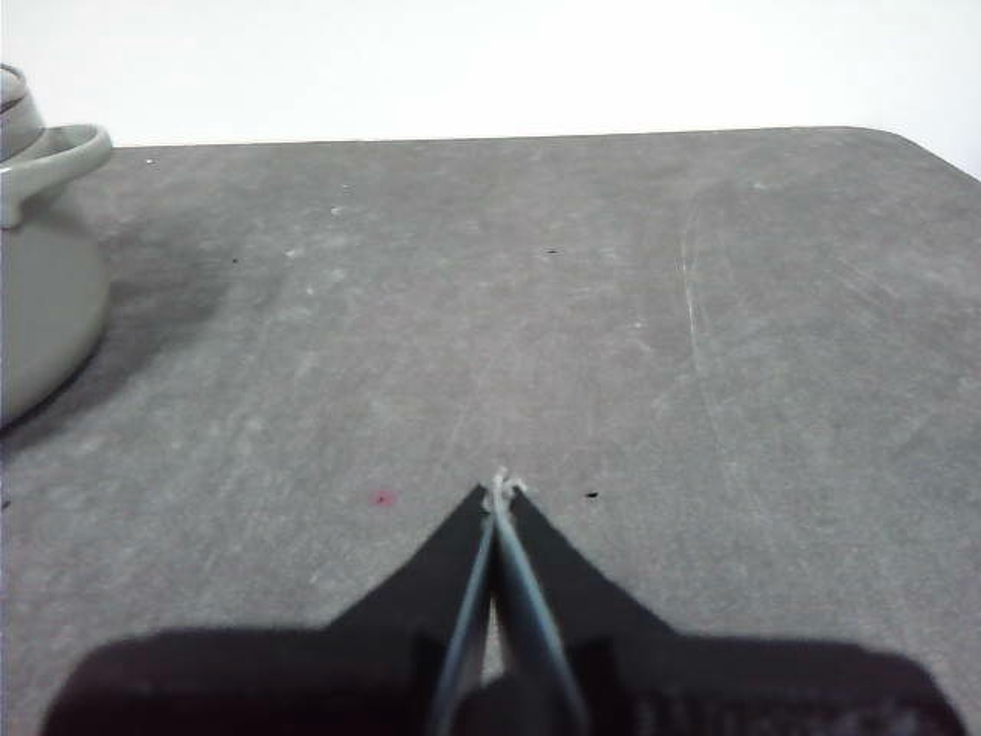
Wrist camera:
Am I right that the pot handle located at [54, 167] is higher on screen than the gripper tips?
yes
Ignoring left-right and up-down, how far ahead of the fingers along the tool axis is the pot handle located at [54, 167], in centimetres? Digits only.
19.3
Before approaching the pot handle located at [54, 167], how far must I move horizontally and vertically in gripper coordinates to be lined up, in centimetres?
left by 19.1 and up by 4.4
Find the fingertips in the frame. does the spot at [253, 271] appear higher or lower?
higher
